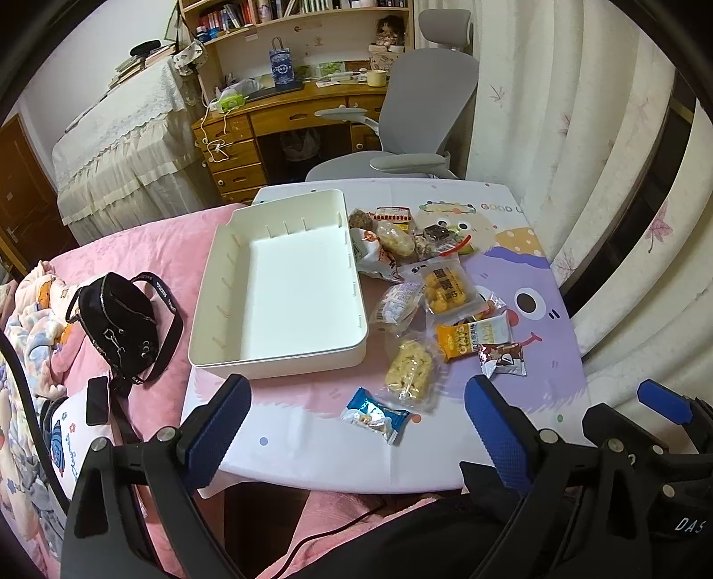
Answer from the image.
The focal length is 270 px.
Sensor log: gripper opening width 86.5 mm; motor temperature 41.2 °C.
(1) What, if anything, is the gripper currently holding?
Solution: Nothing
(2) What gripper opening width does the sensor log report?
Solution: 86.5 mm
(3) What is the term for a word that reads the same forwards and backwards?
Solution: A palindrome
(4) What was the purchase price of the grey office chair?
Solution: The photo does not show what the chair cost, so I cannot tell.
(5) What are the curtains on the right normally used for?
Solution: Blocking light and providing privacy
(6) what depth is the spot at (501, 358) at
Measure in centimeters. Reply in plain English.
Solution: Roughly 35.0 cm.
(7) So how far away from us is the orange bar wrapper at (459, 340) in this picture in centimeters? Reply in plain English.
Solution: The camera is 36.4 cm from the orange bar wrapper at (459, 340).
